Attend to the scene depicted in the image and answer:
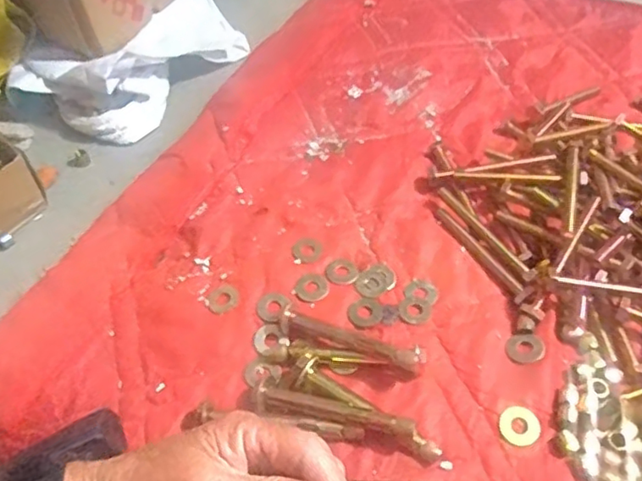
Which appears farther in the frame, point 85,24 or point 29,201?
point 85,24

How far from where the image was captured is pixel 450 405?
38.2cm

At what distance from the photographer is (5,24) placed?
554 millimetres

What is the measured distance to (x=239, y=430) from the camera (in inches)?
11.32

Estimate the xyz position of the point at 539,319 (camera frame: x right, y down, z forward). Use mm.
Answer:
(155, 56, 419)

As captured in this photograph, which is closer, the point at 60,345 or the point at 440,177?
the point at 60,345

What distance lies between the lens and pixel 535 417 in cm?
37.4

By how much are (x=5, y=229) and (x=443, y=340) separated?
0.36m

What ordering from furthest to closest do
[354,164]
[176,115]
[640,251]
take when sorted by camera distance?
[176,115] > [354,164] > [640,251]

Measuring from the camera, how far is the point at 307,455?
27.2 centimetres

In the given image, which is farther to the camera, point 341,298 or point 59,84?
point 59,84

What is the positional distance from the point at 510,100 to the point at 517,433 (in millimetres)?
348

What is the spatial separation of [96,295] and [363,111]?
297mm

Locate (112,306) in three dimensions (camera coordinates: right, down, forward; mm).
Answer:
(-156, 50, 442)

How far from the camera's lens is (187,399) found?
1.287 ft

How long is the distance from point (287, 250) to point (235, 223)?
0.05m

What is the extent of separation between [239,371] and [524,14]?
0.54 meters

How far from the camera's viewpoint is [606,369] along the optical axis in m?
0.39

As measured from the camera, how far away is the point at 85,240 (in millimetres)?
482

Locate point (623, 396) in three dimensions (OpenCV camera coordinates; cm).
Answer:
(19.4, 10.0, 37.7)

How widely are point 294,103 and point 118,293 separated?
0.25 metres

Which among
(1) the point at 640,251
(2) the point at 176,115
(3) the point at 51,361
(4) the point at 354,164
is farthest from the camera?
(2) the point at 176,115

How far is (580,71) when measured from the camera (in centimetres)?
62.0
